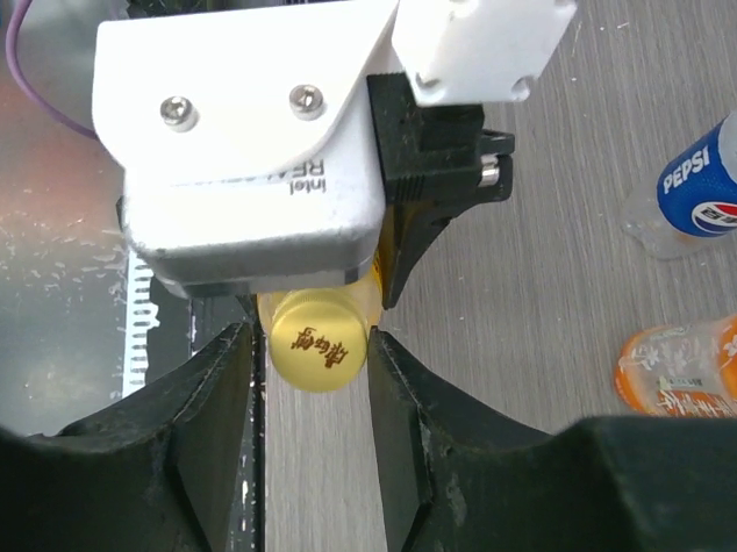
### Is the Pepsi bottle @ 728,187's pixel x-coordinate less than half the image width?
A) yes
B) no
B

### Moving the Pepsi bottle @ 728,187 which way, right or left, would make it less off-centre in the picture?
A) left
B) right
A

### If this photo were printed as a transparency, would the orange-drink bottle @ 705,367 appear on the right or left when viewed face-down?
A) right
B) left
B

### With 12 o'clock as straight ahead, which is closer to the direction of the orange-drink bottle @ 705,367 for a viewer in front of the camera looking back at it: 3 o'clock or 9 o'clock?
A) 9 o'clock
B) 3 o'clock
A

